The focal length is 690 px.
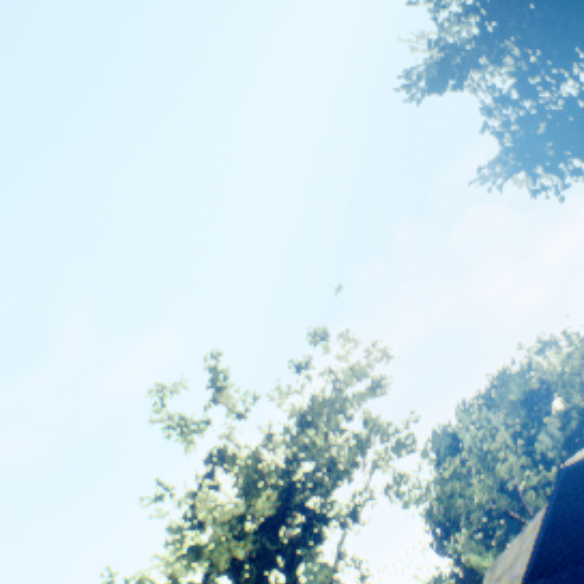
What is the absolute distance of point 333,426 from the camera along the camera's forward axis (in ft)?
101

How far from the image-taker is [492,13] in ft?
85.1

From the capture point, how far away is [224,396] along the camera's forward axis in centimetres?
2815

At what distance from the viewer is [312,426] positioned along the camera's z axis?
2976 centimetres

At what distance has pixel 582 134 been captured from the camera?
2695 cm
